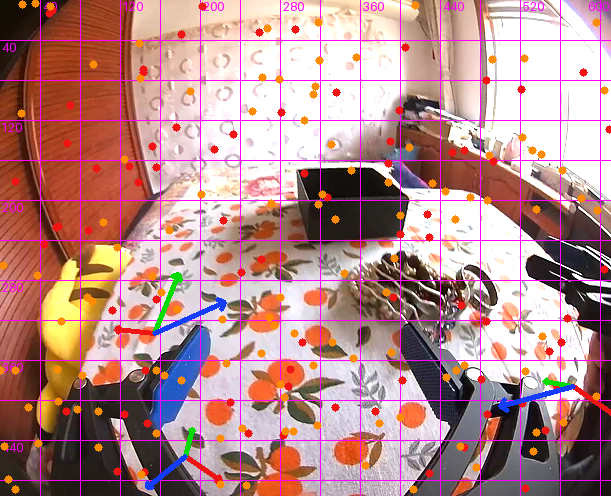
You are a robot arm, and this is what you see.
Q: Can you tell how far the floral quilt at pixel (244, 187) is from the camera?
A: About 1.169 meters.
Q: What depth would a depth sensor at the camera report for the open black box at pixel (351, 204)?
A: About 0.258 meters.
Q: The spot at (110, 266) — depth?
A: About 0.387 meters.
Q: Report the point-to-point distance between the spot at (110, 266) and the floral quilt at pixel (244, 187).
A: About 0.883 meters.
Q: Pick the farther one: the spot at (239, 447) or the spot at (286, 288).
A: The spot at (286, 288).
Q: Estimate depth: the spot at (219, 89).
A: About 1.520 meters.
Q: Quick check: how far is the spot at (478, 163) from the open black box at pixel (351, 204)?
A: About 1.518 meters.
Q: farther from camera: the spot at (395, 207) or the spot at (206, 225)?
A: The spot at (206, 225).
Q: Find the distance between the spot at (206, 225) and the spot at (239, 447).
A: About 0.306 meters.
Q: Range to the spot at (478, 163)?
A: About 1.143 meters.
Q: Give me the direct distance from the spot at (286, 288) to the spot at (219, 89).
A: About 2.090 meters.
